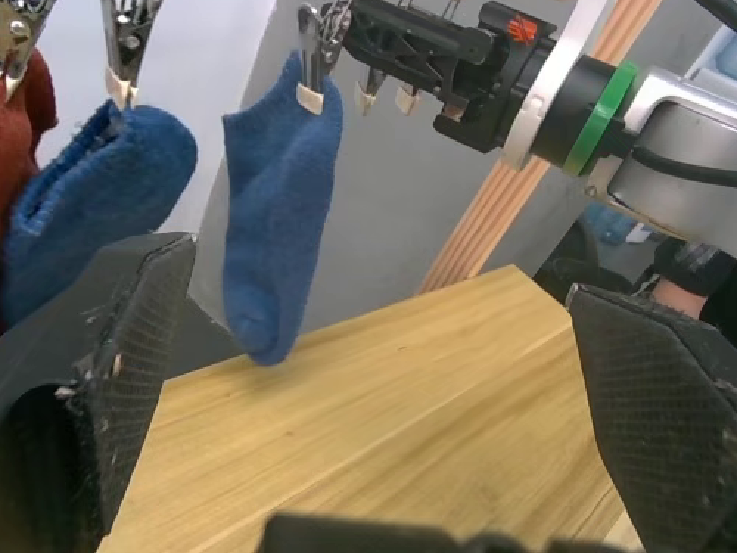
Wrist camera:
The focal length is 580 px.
Q: Which of these two is further from the camera: the spot at (x=447, y=488), the spot at (x=416, y=62)?
A) the spot at (x=447, y=488)
B) the spot at (x=416, y=62)
A: A
Q: please estimate depth for the spot at (x=243, y=543)
A) 5.0 in
B) 21.4 in
C) 8.2 in
D) 13.2 in
A: D
Q: Any idea how far the spot at (x=451, y=400) is from the spot at (x=243, y=543)?
A) 36.9 in
B) 17.4 in
C) 8.2 in
D) 3.8 in
A: C
Q: I'd like the distance from the camera to the spot at (x=16, y=508).
A) 0.5 in
B) 2.4 in
C) 1.1 in
A: B
